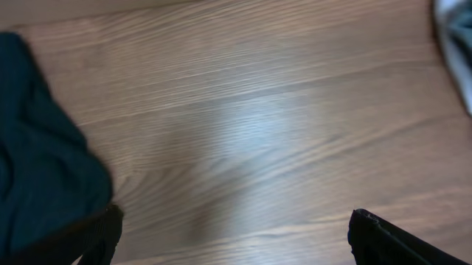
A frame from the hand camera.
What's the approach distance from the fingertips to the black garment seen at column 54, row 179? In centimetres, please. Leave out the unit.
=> 19.0
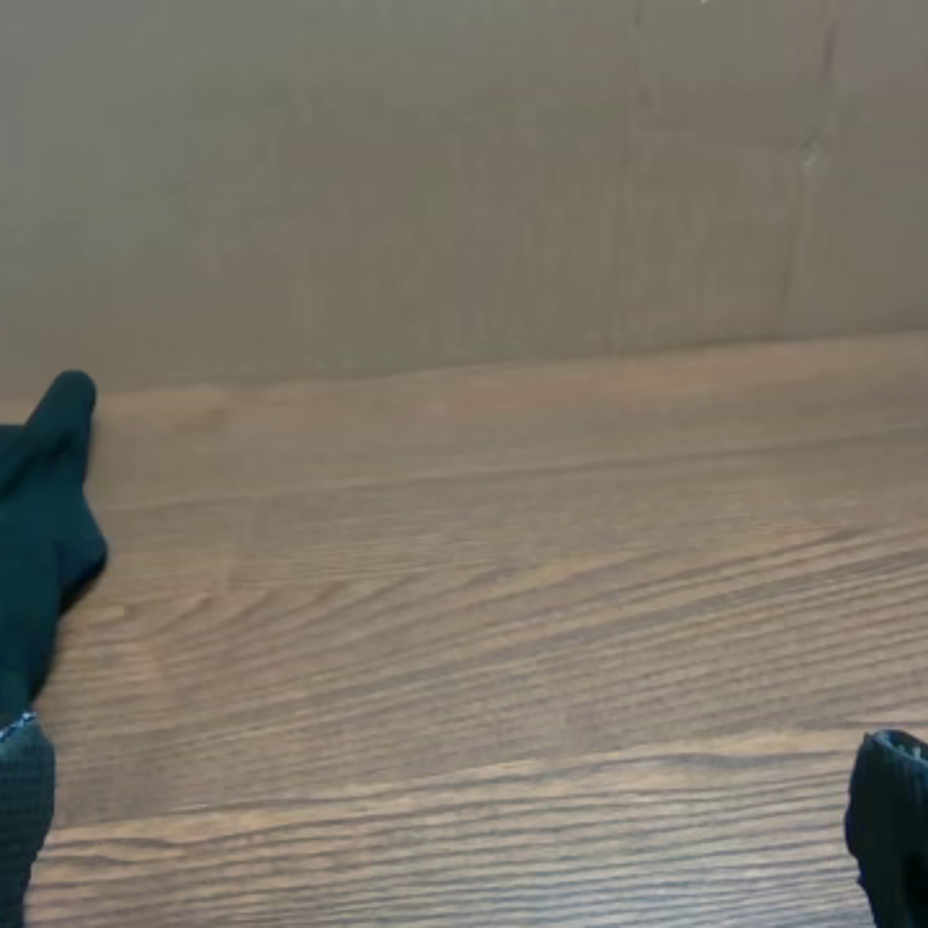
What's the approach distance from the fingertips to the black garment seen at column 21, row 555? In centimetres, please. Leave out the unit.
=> 24.3
